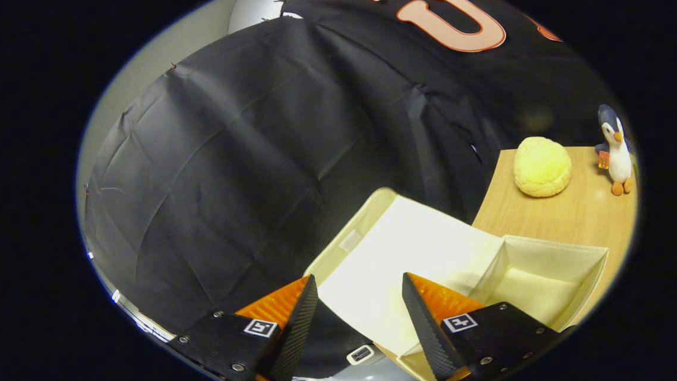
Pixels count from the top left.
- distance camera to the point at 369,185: 67.0 centimeters.
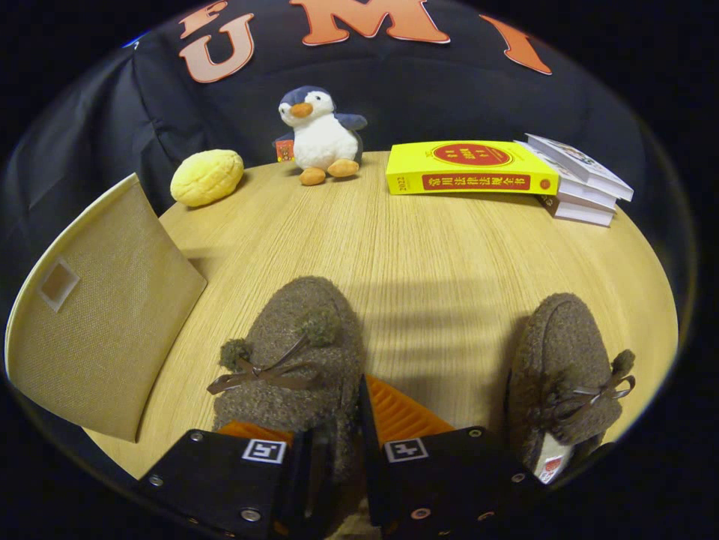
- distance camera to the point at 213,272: 28.3 centimeters.
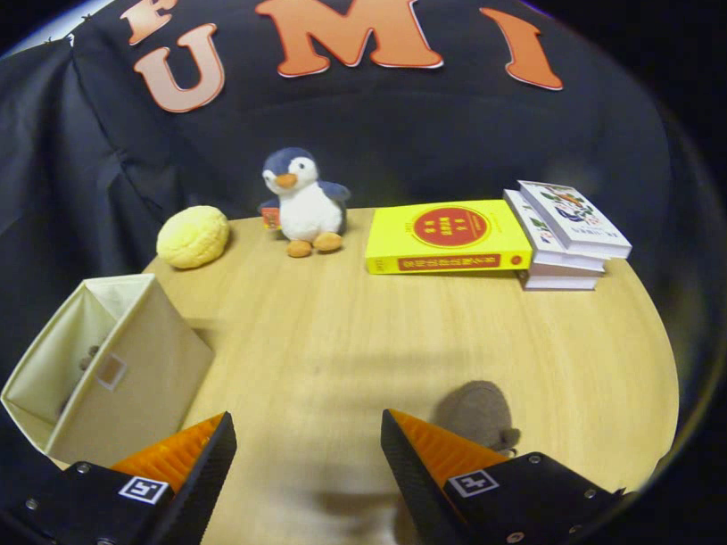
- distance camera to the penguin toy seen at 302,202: 51.3 centimeters.
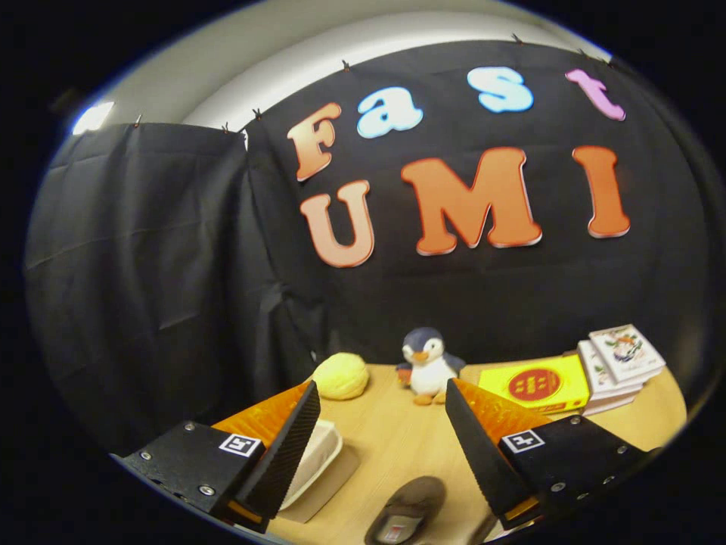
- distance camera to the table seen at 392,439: 43.4 centimeters.
